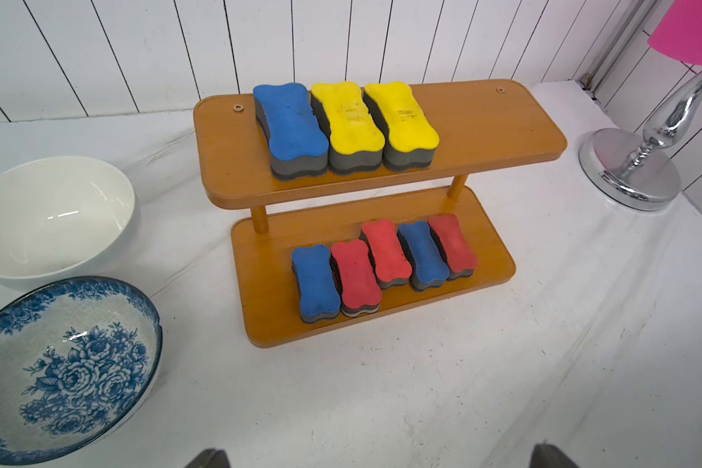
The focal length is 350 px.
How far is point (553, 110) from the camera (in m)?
0.591
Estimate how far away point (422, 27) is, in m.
0.510
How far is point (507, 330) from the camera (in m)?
0.362
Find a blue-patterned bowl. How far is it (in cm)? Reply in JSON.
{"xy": [55, 368], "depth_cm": 26.4}
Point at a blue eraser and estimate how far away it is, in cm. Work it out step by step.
Location: (309, 258)
Edges: (310, 247), (322, 319)
Size in the image = sqrt((322 - 310)^2 + (319 - 247)^2) = 73 px
Real size ≈ 6.9 cm
Depth = focal length * real size / size in the image = 350 * 6.9 / 73 = 33.1 cm
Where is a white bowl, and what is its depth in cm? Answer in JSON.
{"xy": [41, 222], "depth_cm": 30.8}
